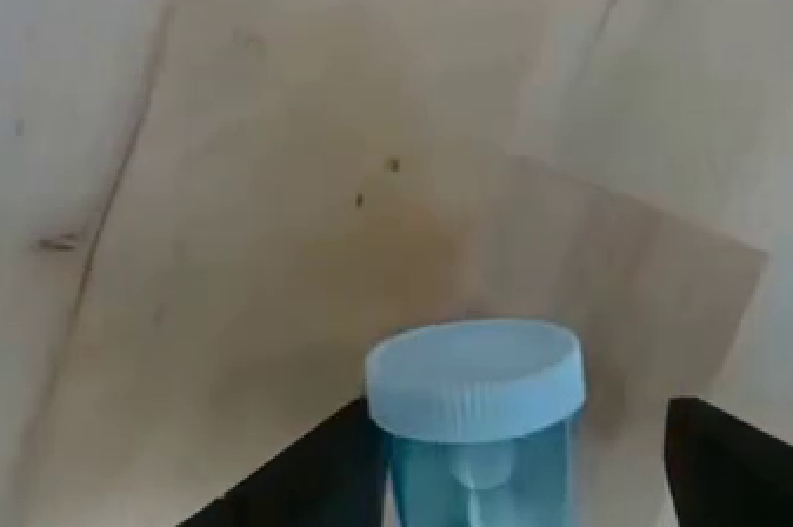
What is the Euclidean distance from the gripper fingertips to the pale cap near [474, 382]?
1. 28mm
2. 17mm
1
